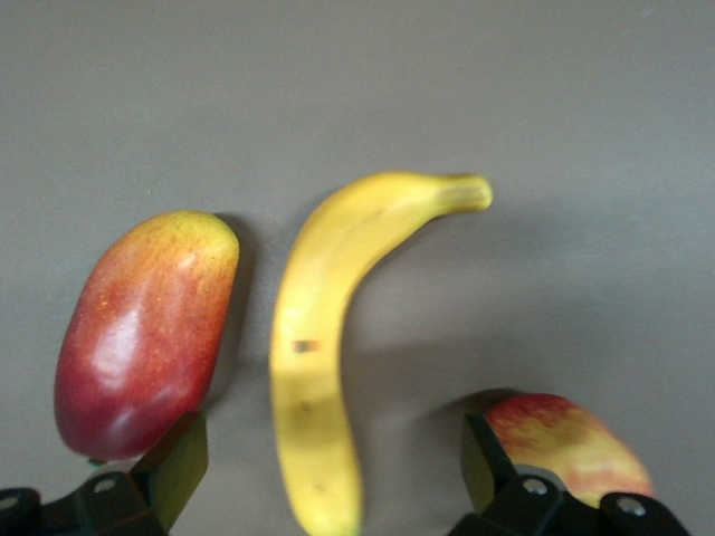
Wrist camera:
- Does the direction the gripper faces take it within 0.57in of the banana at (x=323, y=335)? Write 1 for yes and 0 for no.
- 0
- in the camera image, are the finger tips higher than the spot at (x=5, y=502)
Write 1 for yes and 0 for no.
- 1.
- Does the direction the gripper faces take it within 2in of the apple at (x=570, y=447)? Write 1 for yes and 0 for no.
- 0
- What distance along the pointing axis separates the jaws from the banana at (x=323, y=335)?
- 3.2cm.
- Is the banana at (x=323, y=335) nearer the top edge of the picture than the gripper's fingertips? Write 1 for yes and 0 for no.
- 1.
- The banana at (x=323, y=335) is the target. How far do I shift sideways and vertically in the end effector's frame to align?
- Left 0.7cm, up 3.1cm.
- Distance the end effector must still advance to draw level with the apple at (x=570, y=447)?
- 0.7cm.
